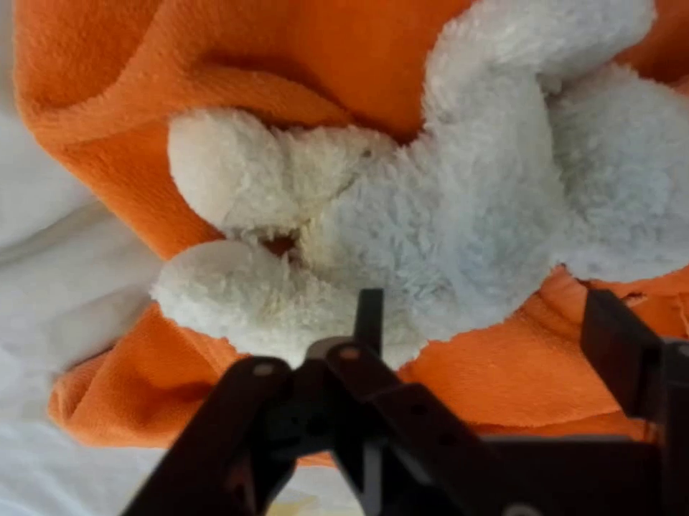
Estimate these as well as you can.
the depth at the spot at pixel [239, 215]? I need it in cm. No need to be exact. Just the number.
18
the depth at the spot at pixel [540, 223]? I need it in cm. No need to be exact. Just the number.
16
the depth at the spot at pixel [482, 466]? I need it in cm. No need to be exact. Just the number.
8
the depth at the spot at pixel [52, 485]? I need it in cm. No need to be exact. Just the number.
36
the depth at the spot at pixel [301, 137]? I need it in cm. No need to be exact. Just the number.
19
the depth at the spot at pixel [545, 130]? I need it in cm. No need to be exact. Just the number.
16
